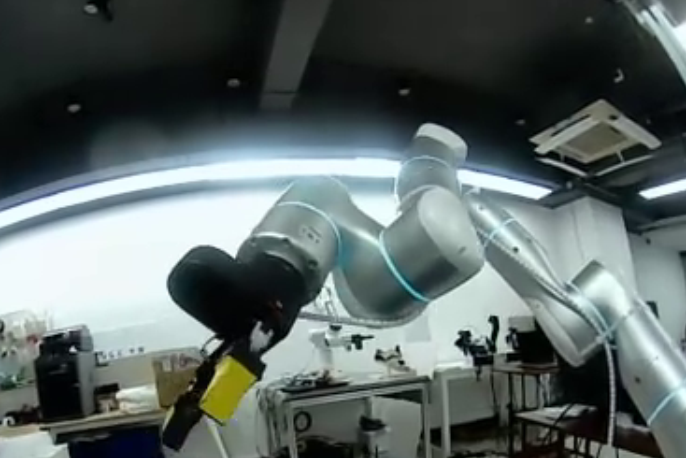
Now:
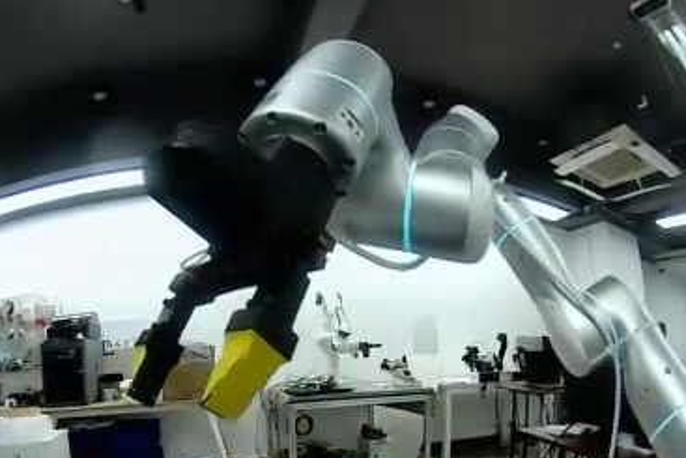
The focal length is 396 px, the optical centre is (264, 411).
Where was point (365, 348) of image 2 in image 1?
[358, 340]
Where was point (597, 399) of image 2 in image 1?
[592, 379]
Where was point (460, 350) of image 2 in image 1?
[453, 335]
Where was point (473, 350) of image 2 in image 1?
[466, 334]
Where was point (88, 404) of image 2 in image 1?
[86, 417]
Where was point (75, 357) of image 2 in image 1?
[69, 372]
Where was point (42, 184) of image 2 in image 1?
[23, 200]
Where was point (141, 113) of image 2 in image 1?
[116, 121]
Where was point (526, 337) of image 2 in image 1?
[517, 317]
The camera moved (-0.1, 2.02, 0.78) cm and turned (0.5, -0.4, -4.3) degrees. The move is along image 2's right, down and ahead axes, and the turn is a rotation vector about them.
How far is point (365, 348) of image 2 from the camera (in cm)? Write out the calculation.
Match in image 1: (358, 340)
Lens distortion: small
With the camera's turn undone = (358, 340) rotated by (-0.5, 0.4, 4.3) degrees = (366, 351)
Shift in y = 351 - 348 = 3 px, too small to triangulate
Depth by eye ~ 262.3 cm
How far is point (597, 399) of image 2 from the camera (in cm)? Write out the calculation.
Match in image 1: (592, 379)
Lens distortion: too large to triangulate
Depth by eye ~ 76.3 cm
